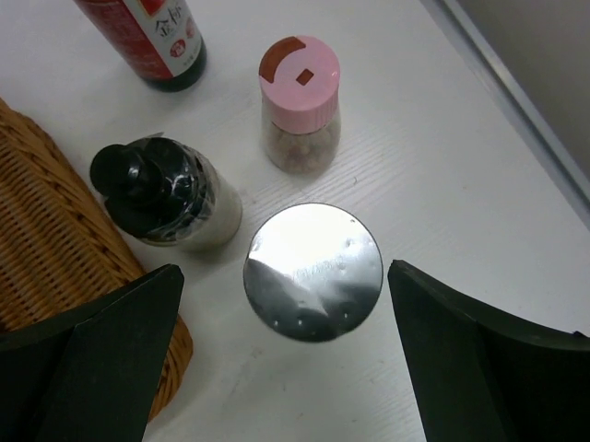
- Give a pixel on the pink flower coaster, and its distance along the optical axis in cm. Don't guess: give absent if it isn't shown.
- absent
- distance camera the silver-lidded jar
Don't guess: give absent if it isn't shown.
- It's 14.4 cm away.
